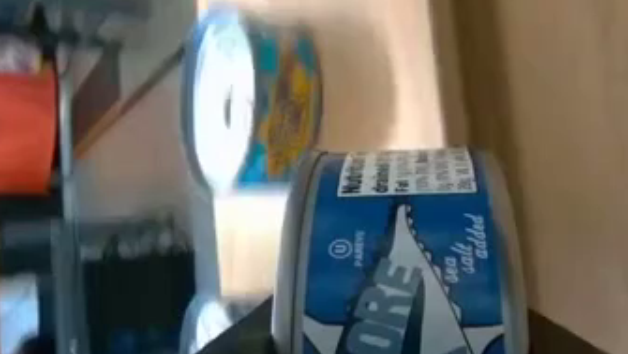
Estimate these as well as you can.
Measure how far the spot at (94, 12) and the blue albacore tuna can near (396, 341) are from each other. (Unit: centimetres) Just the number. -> 365.7
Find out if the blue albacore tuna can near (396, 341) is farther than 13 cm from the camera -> no
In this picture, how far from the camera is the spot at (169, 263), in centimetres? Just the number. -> 275.8
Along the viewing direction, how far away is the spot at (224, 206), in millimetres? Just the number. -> 360
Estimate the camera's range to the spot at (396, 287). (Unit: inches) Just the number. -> 3.1
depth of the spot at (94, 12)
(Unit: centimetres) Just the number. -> 340.5
